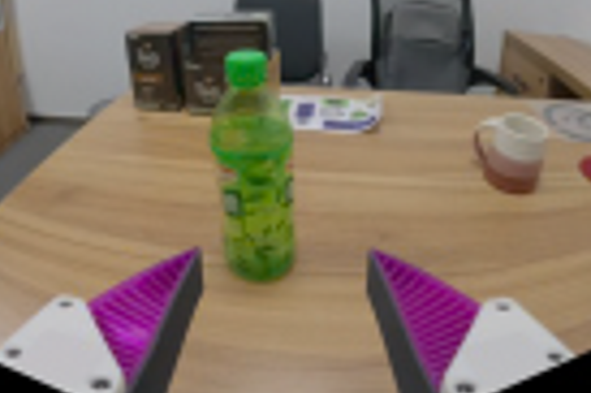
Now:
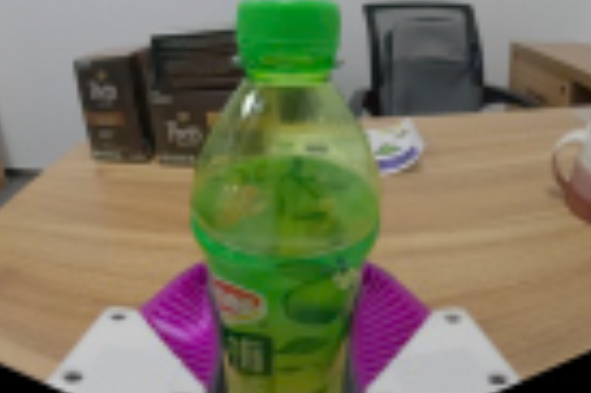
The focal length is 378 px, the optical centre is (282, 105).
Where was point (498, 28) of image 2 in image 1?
[500, 14]
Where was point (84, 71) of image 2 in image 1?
[133, 41]
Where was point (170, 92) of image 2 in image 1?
[199, 61]
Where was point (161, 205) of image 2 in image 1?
[190, 142]
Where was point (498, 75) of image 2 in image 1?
[489, 60]
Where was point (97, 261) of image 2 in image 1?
[145, 178]
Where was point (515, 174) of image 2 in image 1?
[450, 145]
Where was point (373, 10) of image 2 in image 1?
out of view
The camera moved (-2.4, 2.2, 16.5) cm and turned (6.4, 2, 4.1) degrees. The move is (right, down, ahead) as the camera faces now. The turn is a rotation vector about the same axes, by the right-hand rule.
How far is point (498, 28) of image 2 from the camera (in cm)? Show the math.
In image 1: (500, 14)
Lens distortion: too large to triangulate
Depth ≈ 151.8 cm
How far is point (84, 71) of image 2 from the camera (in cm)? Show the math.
In image 1: (133, 41)
Lens distortion: too large to triangulate
Depth ≈ 44.7 cm
